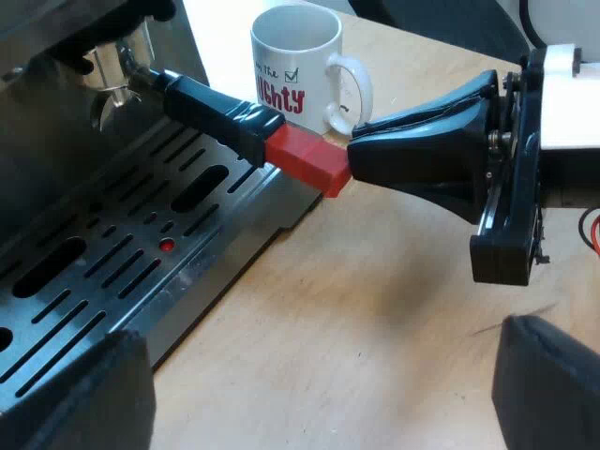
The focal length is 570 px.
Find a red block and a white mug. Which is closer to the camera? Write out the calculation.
Red block: at (309, 161), depth ≈ 29.4 cm
White mug: at (300, 66), depth ≈ 48.0 cm
Depths: 29.4 < 48.0
Answer: red block
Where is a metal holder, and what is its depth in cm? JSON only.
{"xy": [117, 88], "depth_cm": 34.0}
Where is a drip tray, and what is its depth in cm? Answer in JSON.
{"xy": [103, 272], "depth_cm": 37.5}
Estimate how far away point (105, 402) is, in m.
0.095
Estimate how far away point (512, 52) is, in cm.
100.2
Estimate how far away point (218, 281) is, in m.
0.396
